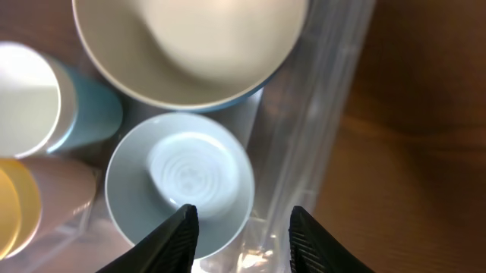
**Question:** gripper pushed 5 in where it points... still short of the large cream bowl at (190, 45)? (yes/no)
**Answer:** yes

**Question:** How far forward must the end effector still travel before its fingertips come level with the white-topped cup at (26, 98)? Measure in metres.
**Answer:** Estimated 0.094 m.

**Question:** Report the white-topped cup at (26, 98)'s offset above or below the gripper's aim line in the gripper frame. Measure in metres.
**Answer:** You'd move 0.023 m up.

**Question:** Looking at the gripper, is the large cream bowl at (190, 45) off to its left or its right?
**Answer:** For the large cream bowl at (190, 45), it's left.

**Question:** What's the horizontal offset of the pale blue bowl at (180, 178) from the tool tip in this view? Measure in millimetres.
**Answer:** Looks like 62 mm left.

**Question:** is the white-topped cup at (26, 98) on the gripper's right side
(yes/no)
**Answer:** no

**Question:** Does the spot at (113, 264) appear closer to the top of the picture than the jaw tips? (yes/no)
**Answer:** No.

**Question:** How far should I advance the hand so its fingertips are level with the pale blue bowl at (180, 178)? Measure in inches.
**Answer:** 5.3 in forward.

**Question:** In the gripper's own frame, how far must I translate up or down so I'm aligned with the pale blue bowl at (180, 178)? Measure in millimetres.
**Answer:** It's 72 mm down.

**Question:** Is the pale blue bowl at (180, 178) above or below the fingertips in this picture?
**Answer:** In the picture, the pale blue bowl at (180, 178) is above the fingertips.

